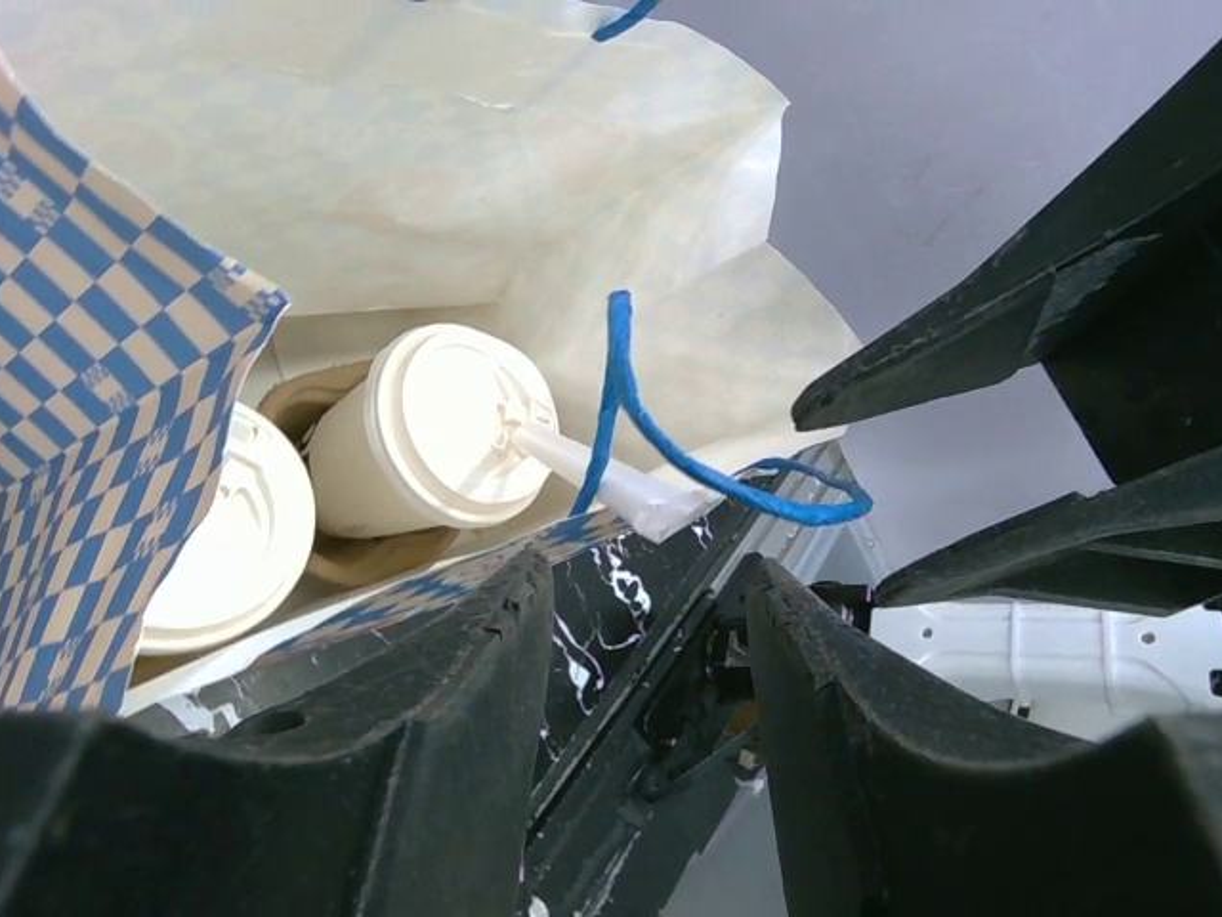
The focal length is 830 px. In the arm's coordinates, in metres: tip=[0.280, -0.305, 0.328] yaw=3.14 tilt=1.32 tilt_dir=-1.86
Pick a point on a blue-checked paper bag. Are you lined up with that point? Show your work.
Blue-checked paper bag: pixel (69, 329)
Going straight down, the gripper lands at: (218, 639)
Offset right in the picture ≈ -0.074 m
Offset up in the picture ≈ 0.056 m
Picture right, in the arm's axes = (cos(yaw), sin(yaw)) = (cos(3.14), sin(3.14)) = (-1.000, 0.002)
Picture up, in the arm's axes = (-sin(yaw), cos(yaw)) = (-0.002, -1.000)
Move = offset right · picture right + offset up · picture up = -0.074 · (-1.000, 0.002) + 0.056 · (-0.002, -1.000) = (0.074, -0.056) m
New position = tip + move = (0.280, -0.305) + (0.074, -0.056) = (0.354, -0.361) m
Length of the move = √(0.074² + (-0.056)²) = 0.093 m
Lined up (within 0.02 m)? 0.093 ≥ 0.02, so no
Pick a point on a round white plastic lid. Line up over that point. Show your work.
Round white plastic lid: pixel (457, 386)
Going straight down, the gripper lands at: (218, 639)
Offset right in the picture ≈ 0.073 m
Offset up in the picture ≈ 0.109 m
Picture right, in the arm's axes = (cos(yaw), sin(yaw)) = (cos(3.14), sin(3.14)) = (-1.000, 0.002)
Picture up, in the arm's axes = (-sin(yaw), cos(yaw)) = (-0.002, -1.000)
Move = offset right · picture right + offset up · picture up = 0.073 · (-1.000, 0.002) + 0.109 · (-0.002, -1.000) = (-0.073, -0.109) m
New position = tip + move = (0.280, -0.305) + (-0.073, -0.109) = (0.207, -0.414) m
Length of the move = √((-0.073)² + (-0.109)²) = 0.131 m
Lined up to begin with (within 0.02 m)? 0.131 ≥ 0.02, so no
